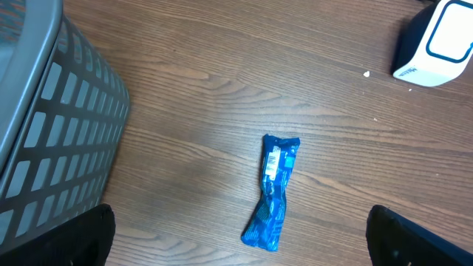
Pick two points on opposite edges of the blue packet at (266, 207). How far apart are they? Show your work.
Actual span ≈ 18.4 cm
Edge pixels: (258, 248), (281, 138)
Span in the image = √((281 - 258)² + (248 - 138)²) = 112 px
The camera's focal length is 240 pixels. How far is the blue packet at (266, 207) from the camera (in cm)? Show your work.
Distance from the camera = focal length × actual span / span in the image = 240 × 18.4 / 112 = 39.4 cm
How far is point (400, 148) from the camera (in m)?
0.438
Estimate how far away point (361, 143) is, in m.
0.432
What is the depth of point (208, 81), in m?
0.416
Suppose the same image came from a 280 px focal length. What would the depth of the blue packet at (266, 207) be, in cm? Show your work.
Distance from the camera = focal length × actual span / span in the image = 280 × 18.4 / 112 = 46.0 cm
